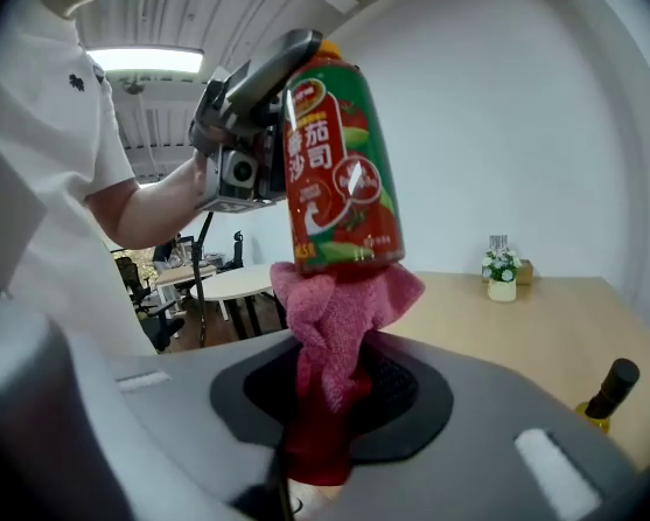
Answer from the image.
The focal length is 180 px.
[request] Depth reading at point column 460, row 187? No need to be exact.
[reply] Looks like 0.68 m.
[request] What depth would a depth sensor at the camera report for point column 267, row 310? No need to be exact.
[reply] It's about 2.63 m away.
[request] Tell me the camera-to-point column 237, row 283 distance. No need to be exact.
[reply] Close to 1.28 m.
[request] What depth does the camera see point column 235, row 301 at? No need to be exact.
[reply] Somewhere near 1.38 m.
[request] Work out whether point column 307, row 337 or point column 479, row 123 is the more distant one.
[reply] That would be point column 479, row 123.
